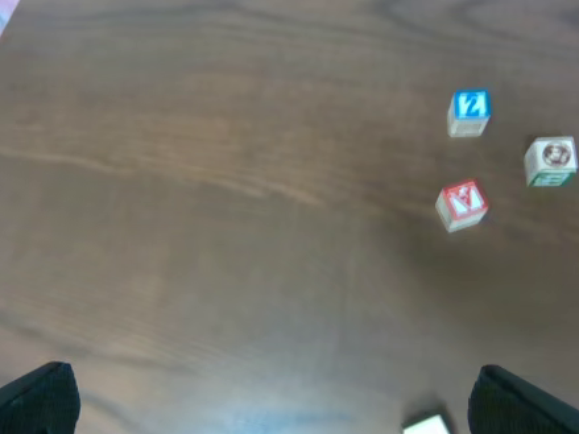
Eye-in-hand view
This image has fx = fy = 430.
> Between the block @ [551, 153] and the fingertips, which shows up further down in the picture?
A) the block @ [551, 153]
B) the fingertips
B)
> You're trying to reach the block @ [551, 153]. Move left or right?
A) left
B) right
B)
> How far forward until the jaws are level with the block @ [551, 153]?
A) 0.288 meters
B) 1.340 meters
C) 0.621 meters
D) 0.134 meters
A)
